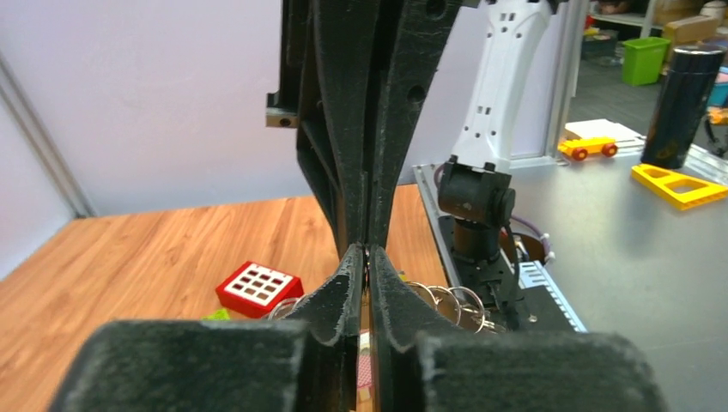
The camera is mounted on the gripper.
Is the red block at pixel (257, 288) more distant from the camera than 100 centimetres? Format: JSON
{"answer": false}

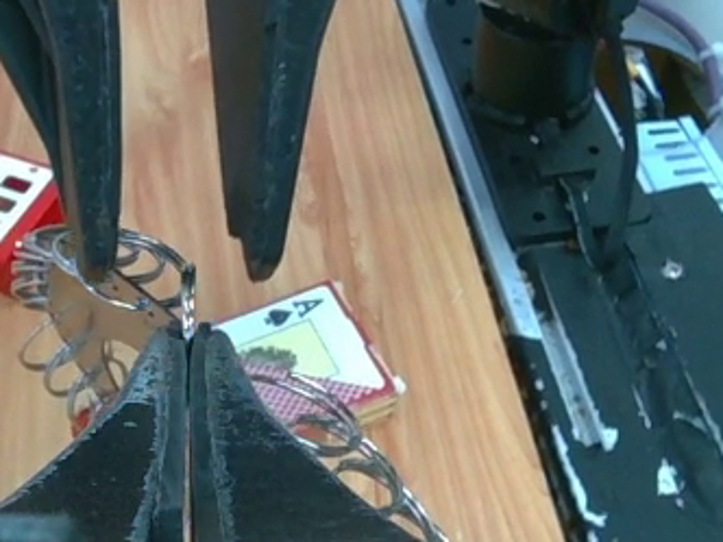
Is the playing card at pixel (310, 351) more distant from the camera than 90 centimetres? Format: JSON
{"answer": false}

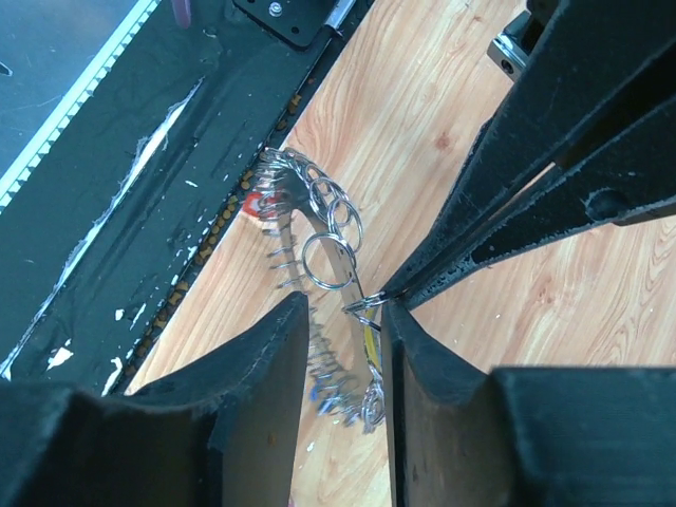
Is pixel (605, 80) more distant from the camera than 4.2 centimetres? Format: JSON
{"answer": true}

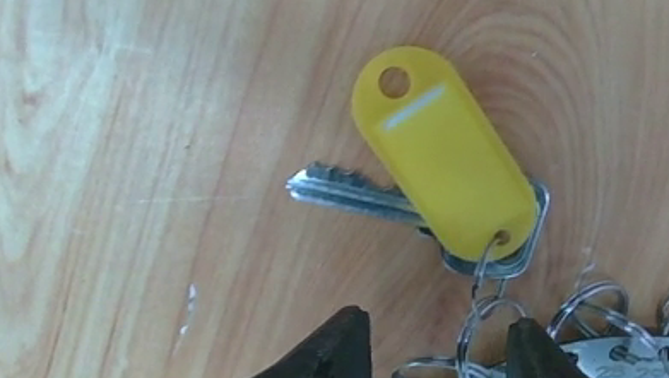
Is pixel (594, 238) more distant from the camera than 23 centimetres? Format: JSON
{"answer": false}

